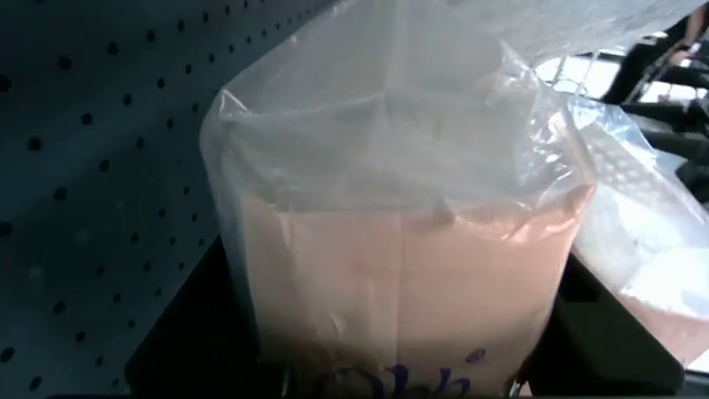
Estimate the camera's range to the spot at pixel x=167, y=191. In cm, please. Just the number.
24.0
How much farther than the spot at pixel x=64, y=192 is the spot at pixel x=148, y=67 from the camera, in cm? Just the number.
3.4
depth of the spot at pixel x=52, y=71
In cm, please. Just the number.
15.8
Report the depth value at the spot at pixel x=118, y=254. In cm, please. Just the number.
20.9
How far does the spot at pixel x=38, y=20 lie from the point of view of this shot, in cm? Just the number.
15.1
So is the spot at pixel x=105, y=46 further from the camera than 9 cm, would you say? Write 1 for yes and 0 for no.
1
